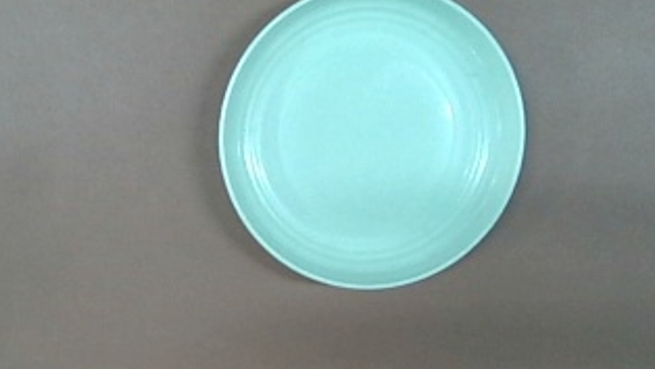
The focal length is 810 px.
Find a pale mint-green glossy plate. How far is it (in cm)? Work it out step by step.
Pixel: (372, 107)
Opposite edges: (220, 135), (524, 135)
Span in pixels = 524 - 220 = 304 px
True span ≈ 19.8 cm
Distance = focal length * true span / span in pixels = 810 * 19.8 / 304 = 52.8 cm
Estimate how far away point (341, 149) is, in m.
0.547
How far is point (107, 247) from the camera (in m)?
0.564
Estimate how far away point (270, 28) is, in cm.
51.0
